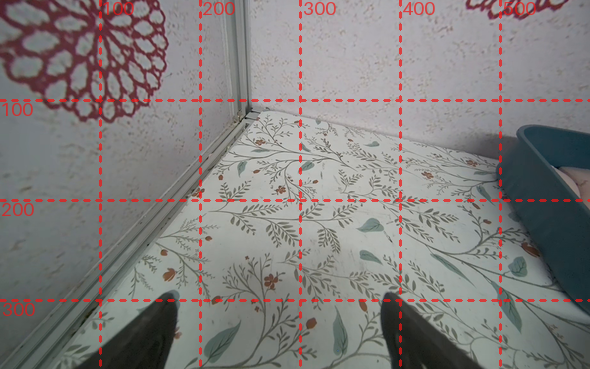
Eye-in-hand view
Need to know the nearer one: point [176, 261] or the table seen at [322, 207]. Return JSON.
{"answer": "point [176, 261]"}
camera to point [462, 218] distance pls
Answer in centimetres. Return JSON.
{"answer_cm": 28}
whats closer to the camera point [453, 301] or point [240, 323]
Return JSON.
{"answer": "point [240, 323]"}
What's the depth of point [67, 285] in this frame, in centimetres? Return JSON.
{"answer_cm": 21}
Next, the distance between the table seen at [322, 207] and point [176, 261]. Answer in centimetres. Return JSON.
{"answer_cm": 17}
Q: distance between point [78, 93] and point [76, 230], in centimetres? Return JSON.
{"answer_cm": 13}
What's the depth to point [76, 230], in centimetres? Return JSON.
{"answer_cm": 21}
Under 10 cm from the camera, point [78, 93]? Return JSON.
{"answer": false}
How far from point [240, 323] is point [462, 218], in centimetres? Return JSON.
{"answer_cm": 28}
